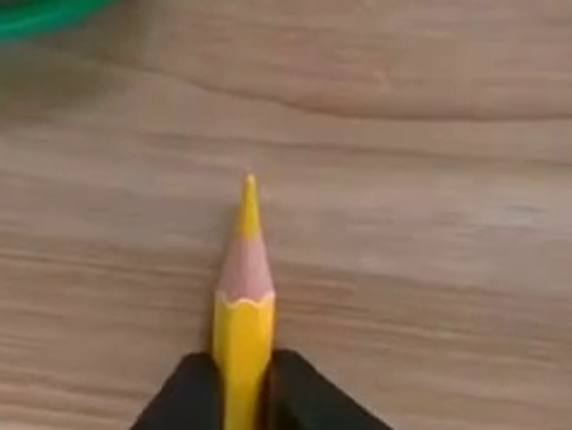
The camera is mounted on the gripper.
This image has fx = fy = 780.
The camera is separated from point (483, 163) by 10.3 cm.
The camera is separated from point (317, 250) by 10.7 cm.
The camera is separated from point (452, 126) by 10.2 cm.
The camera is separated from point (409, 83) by 10.0 cm.
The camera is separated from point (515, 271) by 10.9 cm.
